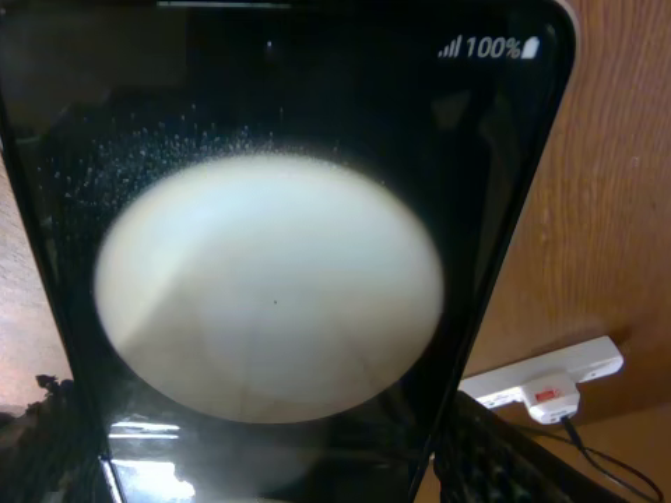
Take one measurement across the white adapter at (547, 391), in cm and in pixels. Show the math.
Physical size: about 6.6 cm
Edges: (536, 356), (556, 420)
Apparent size = sqrt((556 - 536)^2 + (420 - 356)^2) = 67 px
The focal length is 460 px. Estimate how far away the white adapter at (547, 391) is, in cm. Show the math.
Depth = focal length * physical size / apparent size = 460 * 6.6 / 67 = 45.3 cm
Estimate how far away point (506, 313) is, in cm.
40.0
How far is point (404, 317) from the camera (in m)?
0.074
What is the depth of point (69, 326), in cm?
7.4
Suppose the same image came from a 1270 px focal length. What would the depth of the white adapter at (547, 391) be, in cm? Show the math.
Depth = focal length * physical size / apparent size = 1270 * 6.6 / 67 = 125.1 cm
